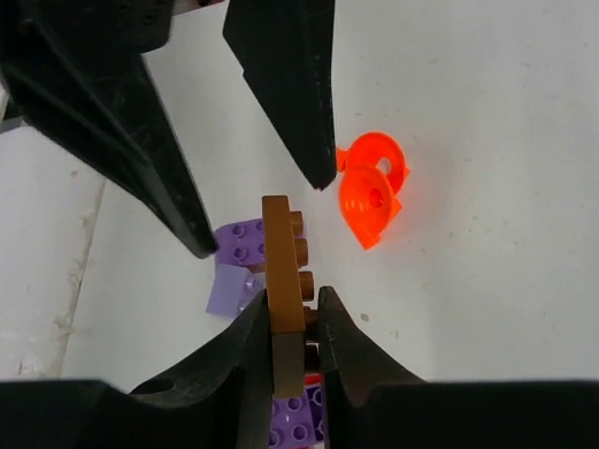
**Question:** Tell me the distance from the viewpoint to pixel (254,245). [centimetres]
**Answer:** Depth: 29.8 cm.

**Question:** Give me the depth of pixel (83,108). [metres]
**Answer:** Estimated at 0.138 m.

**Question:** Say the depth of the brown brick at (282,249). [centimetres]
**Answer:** 14.6 cm, roughly.

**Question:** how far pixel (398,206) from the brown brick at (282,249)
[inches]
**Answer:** I'd say 6.5 in.

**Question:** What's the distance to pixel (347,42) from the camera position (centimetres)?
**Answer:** It's roughly 37.3 cm from the lens.

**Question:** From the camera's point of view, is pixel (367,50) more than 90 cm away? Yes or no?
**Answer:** No

